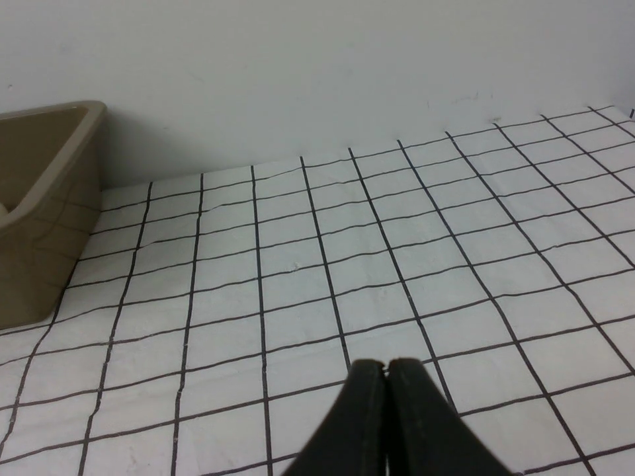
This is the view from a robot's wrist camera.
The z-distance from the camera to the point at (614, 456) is 27 centimeters.
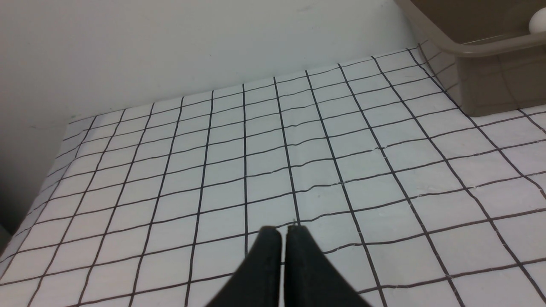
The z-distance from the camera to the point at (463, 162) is 35 centimeters.
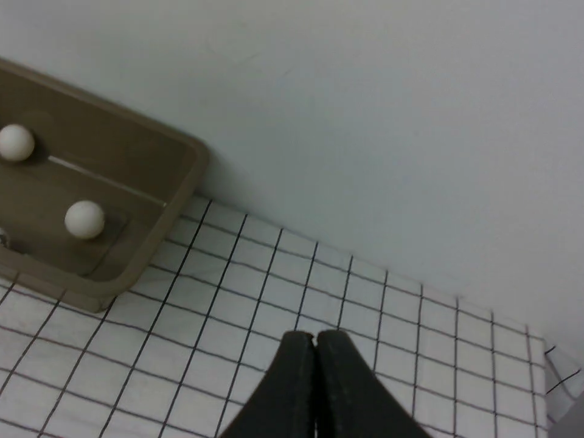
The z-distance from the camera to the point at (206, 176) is 67 centimeters.
